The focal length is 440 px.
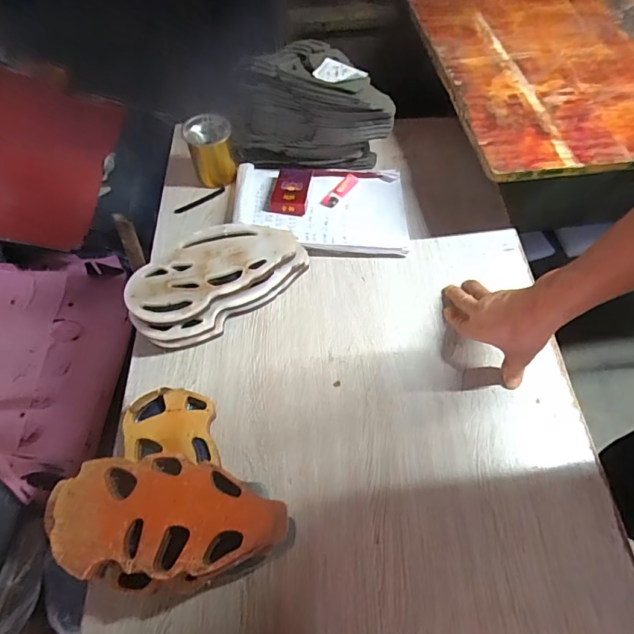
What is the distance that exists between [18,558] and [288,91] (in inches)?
43.71

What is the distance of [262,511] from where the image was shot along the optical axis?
0.39 metres

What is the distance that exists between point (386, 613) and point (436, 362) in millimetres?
293

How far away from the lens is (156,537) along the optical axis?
38.3 cm

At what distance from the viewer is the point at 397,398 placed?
562 mm

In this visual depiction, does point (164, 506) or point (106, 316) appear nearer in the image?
point (164, 506)

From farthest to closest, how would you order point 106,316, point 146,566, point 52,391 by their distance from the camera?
point 106,316 > point 52,391 > point 146,566

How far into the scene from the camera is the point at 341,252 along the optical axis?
0.66 metres

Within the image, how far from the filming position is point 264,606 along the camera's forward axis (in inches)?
17.52

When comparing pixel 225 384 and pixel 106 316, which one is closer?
pixel 225 384

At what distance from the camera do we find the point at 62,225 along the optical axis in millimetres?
1474

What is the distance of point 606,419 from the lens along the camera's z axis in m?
1.35

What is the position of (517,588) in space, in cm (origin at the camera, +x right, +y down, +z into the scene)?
(21.0, 28.4, 45.6)

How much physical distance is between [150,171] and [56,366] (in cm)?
70.3

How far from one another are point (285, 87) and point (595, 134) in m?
0.45

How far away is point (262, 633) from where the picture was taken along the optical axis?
17.04 inches

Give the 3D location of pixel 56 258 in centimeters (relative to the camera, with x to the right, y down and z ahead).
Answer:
(-78.8, -17.8, 131.9)

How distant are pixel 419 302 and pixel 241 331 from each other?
26.1 cm

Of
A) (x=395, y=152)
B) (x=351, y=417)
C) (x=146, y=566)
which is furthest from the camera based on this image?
(x=395, y=152)

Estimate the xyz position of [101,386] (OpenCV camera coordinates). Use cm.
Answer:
(-61.5, 19.9, 124.2)

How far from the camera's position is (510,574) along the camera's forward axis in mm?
461

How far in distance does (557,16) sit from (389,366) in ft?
2.31

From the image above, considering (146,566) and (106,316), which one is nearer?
(146,566)
